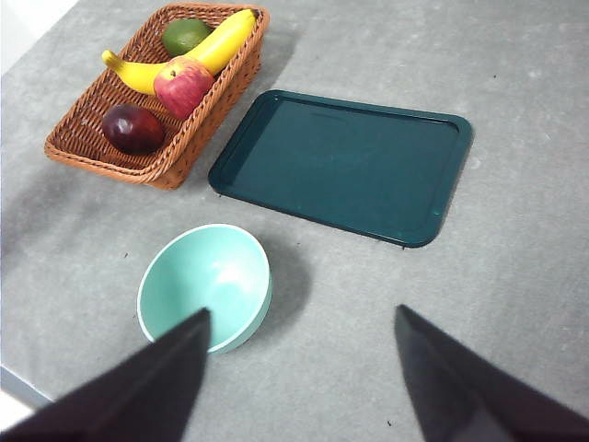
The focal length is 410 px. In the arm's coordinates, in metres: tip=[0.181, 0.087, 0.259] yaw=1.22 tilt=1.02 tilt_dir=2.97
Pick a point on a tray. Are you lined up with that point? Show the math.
Tray: at (364, 169)
Spot straight below the gripper: (391, 440)
Offset right in the image ≈ 0.005 m (as if seen from straight overhead; perspective puts the point's pixel left of the landing spot)
Offset up in the image ≈ 0.253 m
Image right, in the arm's axes = (cos(yaw), sin(yaw)) = (cos(1.22), sin(1.22)) = (0.344, 0.939)
Image up, in the arm's axes = (-sin(yaw), cos(yaw)) = (-0.939, 0.344)
Move = offset right × image right + offset up × image up = 0.005 × (0.344, 0.939) + 0.253 × (-0.939, 0.344) = (-0.236, 0.092) m
Target = tip + move = (0.181, 0.087) + (-0.236, 0.092) = (-0.055, 0.179) m
Length of the move = √((-0.236)² + 0.092²) = 0.253 m
Lined up (within 0.02 m)? 0.253 ≥ 0.02, so no
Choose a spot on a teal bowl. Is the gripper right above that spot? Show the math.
Teal bowl: at (213, 267)
Spot straight below the gripper: (391, 440)
Offset right in the image ≈ -0.153 m
Offset up in the image ≈ 0.153 m
Image right, in the arm's axes = (cos(yaw), sin(yaw)) = (cos(1.22), sin(1.22)) = (0.344, 0.939)
Image up, in the arm's axes = (-sin(yaw), cos(yaw)) = (-0.939, 0.344)
Move = offset right × image right + offset up × image up = -0.153 × (0.344, 0.939) + 0.153 × (-0.939, 0.344) = (-0.196, -0.091) m
Target = tip + move = (0.181, 0.087) + (-0.196, -0.091) = (-0.015, -0.004) m
Length of the move = √((-0.196)² + (-0.091)²) = 0.216 m
Lined up (within 0.02 m)? 0.216 ≥ 0.02, so no
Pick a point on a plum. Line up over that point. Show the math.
Plum: at (132, 128)
Spot straight below the gripper: (391, 440)
Offset right in the image ≈ -0.251 m
Offset up in the image ≈ 0.320 m
Image right, in the arm's axes = (cos(yaw), sin(yaw)) = (cos(1.22), sin(1.22)) = (0.344, 0.939)
Image up, in the arm's axes = (-sin(yaw), cos(yaw)) = (-0.939, 0.344)
Move = offset right × image right + offset up × image up = -0.251 × (0.344, 0.939) + 0.320 × (-0.939, 0.344) = (-0.387, -0.126) m
Target = tip + move = (0.181, 0.087) + (-0.387, -0.126) = (-0.206, -0.039) m
Length of the move = √((-0.387)² + (-0.126)²) = 0.407 m
Lined up before moving (within 0.02 m)? 0.407 ≥ 0.02, so no
